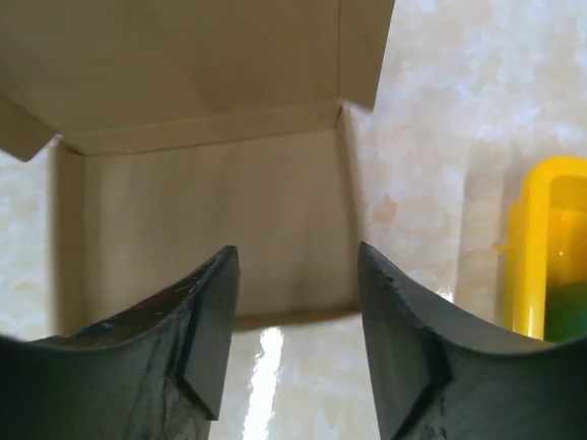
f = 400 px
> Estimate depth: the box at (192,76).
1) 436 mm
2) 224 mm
2) 224 mm
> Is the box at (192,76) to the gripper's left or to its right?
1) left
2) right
1) left
